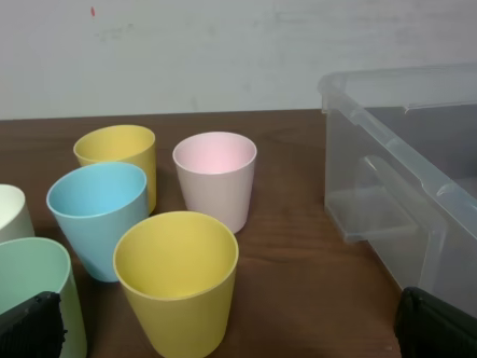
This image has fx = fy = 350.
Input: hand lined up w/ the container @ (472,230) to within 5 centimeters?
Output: nope
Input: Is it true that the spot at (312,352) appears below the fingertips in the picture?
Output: Yep.
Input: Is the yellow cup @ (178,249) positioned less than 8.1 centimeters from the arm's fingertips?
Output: nope
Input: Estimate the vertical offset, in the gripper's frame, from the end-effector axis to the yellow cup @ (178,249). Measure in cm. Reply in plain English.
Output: The gripper should go 8.1 centimeters down.
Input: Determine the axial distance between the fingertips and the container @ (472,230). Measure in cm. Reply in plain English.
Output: Close to 5.9 centimeters.
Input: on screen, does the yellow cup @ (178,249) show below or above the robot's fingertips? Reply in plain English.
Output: In the frame, the yellow cup @ (178,249) is above the robot's fingertips.
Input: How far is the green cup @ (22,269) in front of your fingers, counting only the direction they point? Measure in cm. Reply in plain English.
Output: Looks like 11.3 centimeters.
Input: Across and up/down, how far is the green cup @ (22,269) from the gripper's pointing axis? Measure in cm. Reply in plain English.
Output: It's 13.3 centimeters left and 8.1 centimeters down in the gripper's frame.
